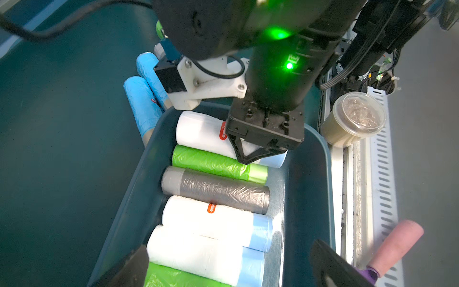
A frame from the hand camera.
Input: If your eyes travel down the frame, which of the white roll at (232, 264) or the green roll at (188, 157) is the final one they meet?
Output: the white roll
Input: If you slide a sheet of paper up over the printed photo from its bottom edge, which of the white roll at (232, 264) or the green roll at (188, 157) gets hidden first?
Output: the white roll
